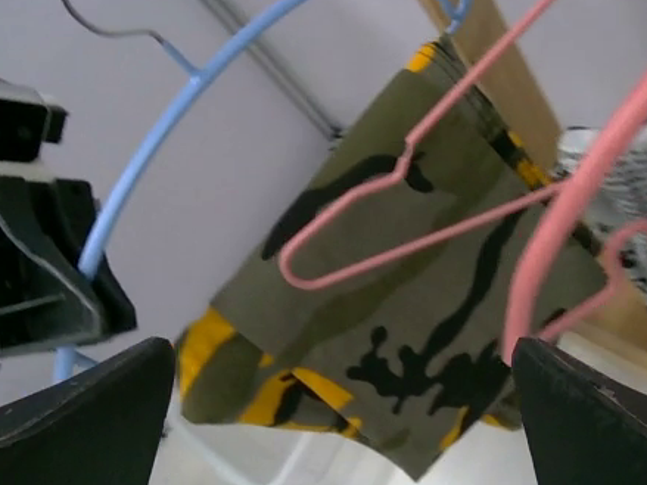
Q: State whether the camouflage trousers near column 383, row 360 appears left or right of the gripper. Reply in plain English.
A: Compared with the jaws, the camouflage trousers are off to the right.
Q: The camouflage trousers: still ahead of the fingertips after they advance 3 inches in the direction they face?
A: yep
